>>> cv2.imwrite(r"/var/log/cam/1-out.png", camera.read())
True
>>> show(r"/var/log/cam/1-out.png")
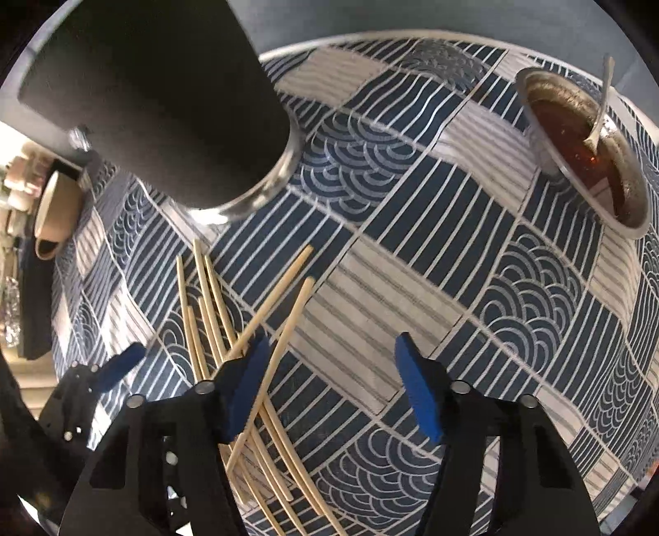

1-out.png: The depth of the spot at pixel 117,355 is 13.4 cm.
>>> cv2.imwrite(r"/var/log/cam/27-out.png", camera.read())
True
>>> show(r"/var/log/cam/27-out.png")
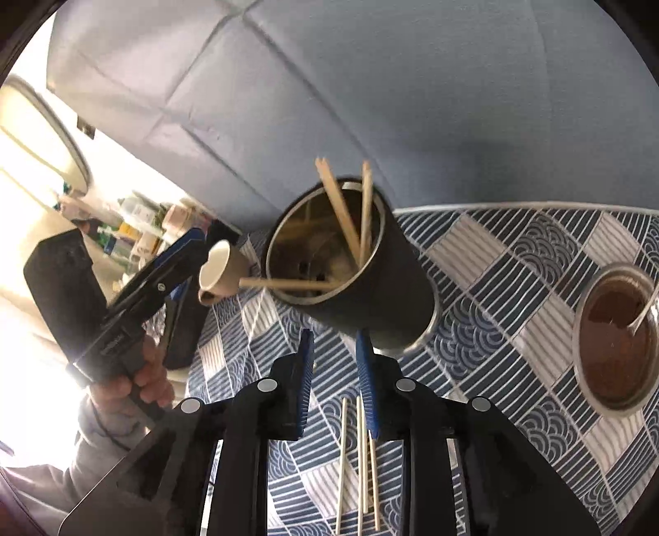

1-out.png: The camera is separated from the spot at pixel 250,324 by 14.3 cm.
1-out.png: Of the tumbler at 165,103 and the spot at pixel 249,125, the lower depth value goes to the tumbler at 165,103.
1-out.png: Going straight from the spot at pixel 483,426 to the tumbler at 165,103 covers 15.8 cm.
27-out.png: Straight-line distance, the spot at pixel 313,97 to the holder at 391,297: 19.2 cm.
